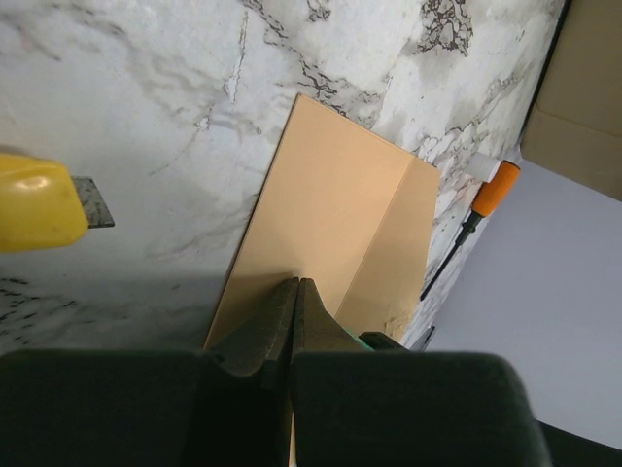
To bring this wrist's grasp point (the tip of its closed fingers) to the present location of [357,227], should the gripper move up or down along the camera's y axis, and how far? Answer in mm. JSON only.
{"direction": "up", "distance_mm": 24}

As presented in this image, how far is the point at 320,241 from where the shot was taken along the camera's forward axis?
6.07 inches

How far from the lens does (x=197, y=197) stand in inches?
3.54

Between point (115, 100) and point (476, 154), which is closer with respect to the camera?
point (115, 100)

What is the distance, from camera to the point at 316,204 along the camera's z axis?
0.447 feet

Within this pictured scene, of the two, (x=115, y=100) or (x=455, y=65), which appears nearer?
(x=115, y=100)

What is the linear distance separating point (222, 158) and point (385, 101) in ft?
0.257

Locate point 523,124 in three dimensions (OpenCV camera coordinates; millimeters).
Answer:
(255, -139, 460)

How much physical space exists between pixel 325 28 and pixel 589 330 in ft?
2.557

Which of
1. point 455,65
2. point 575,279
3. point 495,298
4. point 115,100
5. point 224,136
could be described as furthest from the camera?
point 495,298

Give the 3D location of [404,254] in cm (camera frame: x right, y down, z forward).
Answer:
(4.9, 0.9, 20.7)

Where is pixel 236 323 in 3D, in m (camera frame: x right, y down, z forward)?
(-0.027, 0.029, 0.131)

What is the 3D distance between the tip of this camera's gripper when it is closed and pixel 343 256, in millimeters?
39

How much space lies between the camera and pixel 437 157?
23.5cm

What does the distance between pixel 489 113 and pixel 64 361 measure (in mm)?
318

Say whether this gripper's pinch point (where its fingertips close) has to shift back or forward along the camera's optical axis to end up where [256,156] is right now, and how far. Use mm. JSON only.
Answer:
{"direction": "back", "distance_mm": 50}

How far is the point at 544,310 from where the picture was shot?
2.301 feet

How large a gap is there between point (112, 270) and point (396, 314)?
0.554 feet

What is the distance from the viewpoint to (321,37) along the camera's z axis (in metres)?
0.097

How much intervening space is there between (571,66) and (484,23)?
23.7 centimetres

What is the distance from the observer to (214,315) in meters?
0.120

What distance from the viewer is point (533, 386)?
72.8 cm

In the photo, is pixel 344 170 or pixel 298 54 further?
pixel 344 170

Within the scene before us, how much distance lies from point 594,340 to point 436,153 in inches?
25.52

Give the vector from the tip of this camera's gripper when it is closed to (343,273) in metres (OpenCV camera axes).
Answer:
(0.021, -0.001, 0.044)

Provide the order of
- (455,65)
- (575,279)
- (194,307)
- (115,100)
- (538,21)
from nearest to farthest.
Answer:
(115,100)
(194,307)
(455,65)
(538,21)
(575,279)

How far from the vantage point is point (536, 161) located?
19.47 inches
